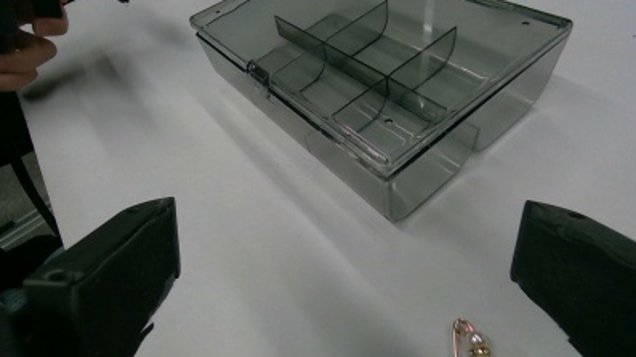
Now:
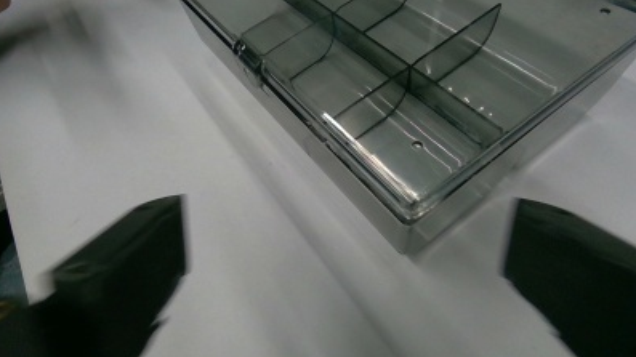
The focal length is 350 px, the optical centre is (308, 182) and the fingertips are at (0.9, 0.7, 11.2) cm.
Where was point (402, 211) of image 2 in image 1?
[379, 167]
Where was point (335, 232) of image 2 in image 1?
[333, 211]
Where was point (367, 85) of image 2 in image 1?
[355, 97]
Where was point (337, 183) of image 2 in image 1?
[333, 169]
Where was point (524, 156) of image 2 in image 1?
[481, 138]
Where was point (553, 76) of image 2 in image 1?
[491, 73]
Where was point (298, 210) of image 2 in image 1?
[302, 197]
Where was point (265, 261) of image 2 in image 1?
[275, 239]
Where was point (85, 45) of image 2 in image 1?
[116, 83]
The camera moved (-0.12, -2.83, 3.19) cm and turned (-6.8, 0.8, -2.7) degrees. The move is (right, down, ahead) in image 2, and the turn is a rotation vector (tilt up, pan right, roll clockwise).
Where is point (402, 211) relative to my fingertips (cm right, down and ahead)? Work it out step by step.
Match in image 1: (379, 167)
Lens distortion: small
With the camera's turn undone = (379, 167) rotated by (6.8, -0.8, 2.7) degrees = (376, 128)
Parallax in y = 128 − 211 = -83 px
Pixels from centre = 128 − 182 = -54 px
Depth = (focal length × move down − pixels from centre × move ahead) / parallax = (350 × (-2.83) − (-54) × 3.19) / (-83) = (-990.5 − (-172.26)) / (-83) = -818.24 / (-83) = 9.9 cm
Right of the camera = (x − centre x) × depth / focal length = (402 − 308) × 9.9 / 350 = 2.7 cm
Down from the camera = (y − centre y) × depth / focal length = (211 − 182) × 9.9 / 350 = 0.8 cm
Offset = (right, down, depth) − fingertips = (2.7, 0.8, 9.9) − (0.9, 0.7, 11.2) = (1.8, 0.1, -1.3) cm
Would the fingertips close on that exact spot? yes
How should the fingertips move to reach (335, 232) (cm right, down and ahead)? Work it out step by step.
Match in image 1: (333, 211)
Lens distortion: small
With the camera's turn undone = (333, 211) rotated by (6.8, -0.8, 2.7) degrees = (328, 170)
Parallax in y = 170 − 232 = -62 px
Pixels from centre = 170 − 182 = -12 px
Depth = (focal length × move down − pixels from centre × move ahead) / parallax = (350 × (-2.83) − (-12) × 3.19) / (-62) = (-990.5 − (-38.28)) / (-62) = -952.22 / (-62) = 15.4 cm
Right of the camera = (x − centre x) × depth / focal length = (335 − 308) × 15.4 / 350 = 1.2 cm
Down from the camera = (y − centre y) × depth / focal length = (232 − 182) × 15.4 / 350 = 2.2 cm
Offset = (right, down, depth) − fingertips = (1.2, 2.2, 15.4) − (0.9, 0.7, 11.2) = (0.3, 1.5, 4.2) cm
Would the fingertips close on that exact spot? no
